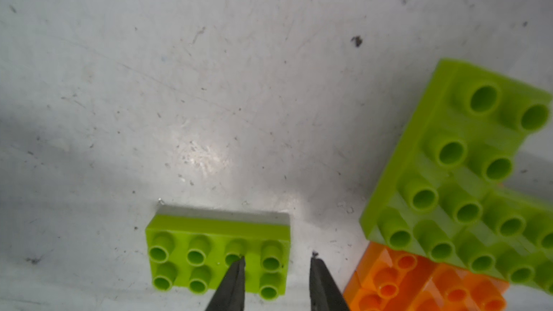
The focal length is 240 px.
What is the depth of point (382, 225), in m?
0.088
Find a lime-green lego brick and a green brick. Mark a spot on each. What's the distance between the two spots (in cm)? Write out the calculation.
Lime-green lego brick: pixel (195, 247), depth: about 10.2 cm
Green brick: pixel (440, 211), depth: about 8.7 cm
Gap across the image: about 9.6 cm
Depth gap = 10.2 - 8.7 = 1.5 cm
Total distance = sqrt(gap across the image^2 + depth gap^2) = sqrt(9.6^2 + 1.5^2) = 9.7 cm
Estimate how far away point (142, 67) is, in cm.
9.1
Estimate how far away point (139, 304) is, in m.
0.131
